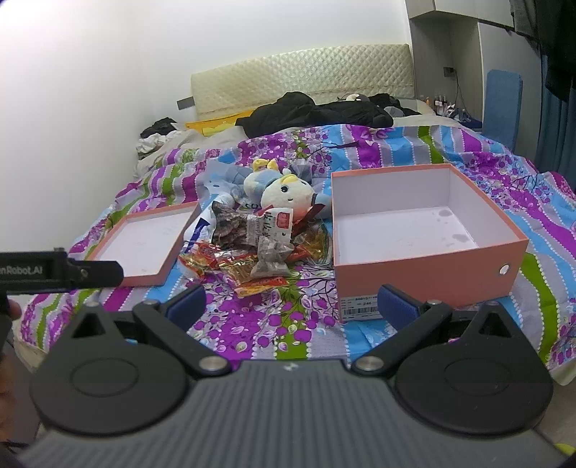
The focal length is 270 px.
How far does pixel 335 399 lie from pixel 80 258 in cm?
93.7

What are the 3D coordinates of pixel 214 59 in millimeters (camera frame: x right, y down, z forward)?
(-661, -1389, 1890)

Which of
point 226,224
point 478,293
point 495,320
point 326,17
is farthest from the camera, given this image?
point 326,17

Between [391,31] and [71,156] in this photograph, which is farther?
[391,31]

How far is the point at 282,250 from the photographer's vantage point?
1.694 ft

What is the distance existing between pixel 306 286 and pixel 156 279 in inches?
12.90

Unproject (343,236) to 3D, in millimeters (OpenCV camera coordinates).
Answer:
(114, 31, 592)

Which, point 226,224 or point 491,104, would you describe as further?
point 491,104

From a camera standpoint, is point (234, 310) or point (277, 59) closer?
point (234, 310)

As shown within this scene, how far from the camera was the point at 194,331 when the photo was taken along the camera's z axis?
0.41 metres

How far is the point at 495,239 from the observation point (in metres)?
0.38

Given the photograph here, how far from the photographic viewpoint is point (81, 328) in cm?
6.1

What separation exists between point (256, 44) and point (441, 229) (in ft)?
6.73

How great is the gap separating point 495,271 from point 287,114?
1.06 meters

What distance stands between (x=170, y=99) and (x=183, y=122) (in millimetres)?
261

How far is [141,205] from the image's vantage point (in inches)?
36.84

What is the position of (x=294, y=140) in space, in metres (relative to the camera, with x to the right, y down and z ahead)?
(0.007, -0.280, 0.883)

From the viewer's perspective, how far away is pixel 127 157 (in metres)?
1.75

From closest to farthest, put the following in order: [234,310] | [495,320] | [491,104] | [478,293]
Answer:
[495,320]
[478,293]
[234,310]
[491,104]

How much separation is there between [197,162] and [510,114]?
1892 millimetres

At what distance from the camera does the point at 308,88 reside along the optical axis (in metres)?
1.94

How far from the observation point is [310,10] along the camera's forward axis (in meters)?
1.64

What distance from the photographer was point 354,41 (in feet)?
5.77
